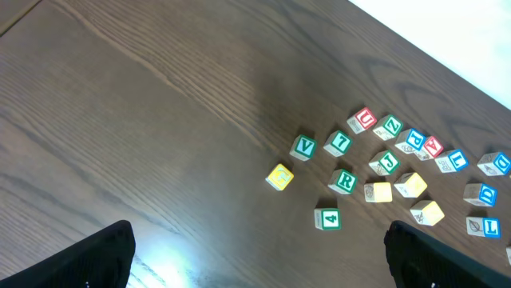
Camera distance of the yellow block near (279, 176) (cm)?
39.5 cm
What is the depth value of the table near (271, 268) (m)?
0.396 m
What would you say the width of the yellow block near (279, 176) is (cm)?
3.0 cm
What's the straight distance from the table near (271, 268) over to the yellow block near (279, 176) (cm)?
14.2 cm
